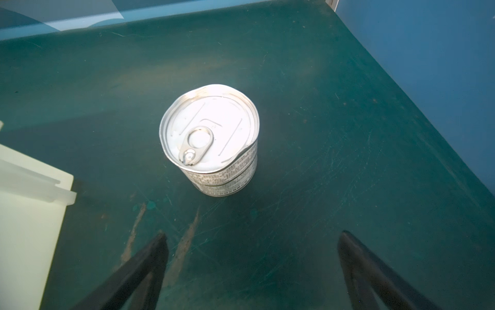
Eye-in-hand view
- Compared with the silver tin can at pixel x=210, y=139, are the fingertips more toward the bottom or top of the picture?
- bottom
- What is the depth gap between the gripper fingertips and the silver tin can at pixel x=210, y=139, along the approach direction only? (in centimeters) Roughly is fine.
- roughly 6cm
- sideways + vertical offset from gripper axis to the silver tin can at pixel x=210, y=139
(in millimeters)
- 27mm left, then 31mm up
